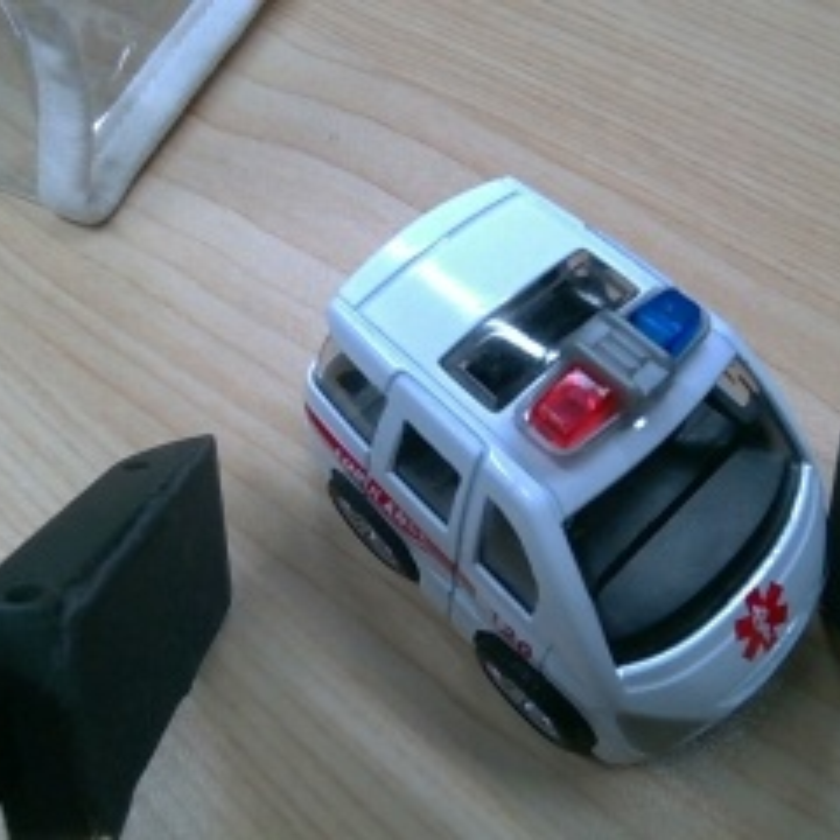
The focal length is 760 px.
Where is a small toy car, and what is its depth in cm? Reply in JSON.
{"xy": [572, 474], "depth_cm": 6.8}
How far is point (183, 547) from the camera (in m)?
0.075
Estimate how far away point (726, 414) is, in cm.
8.3
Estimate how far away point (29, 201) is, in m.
0.135
